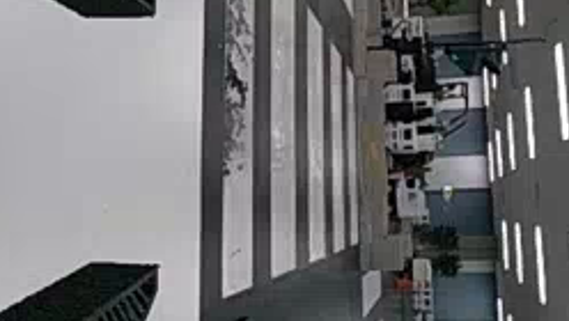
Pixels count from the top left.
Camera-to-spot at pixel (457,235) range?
Approx. 41.0 feet.
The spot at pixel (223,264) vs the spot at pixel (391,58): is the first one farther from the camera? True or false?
False.
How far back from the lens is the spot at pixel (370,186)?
Approx. 23.5 feet.
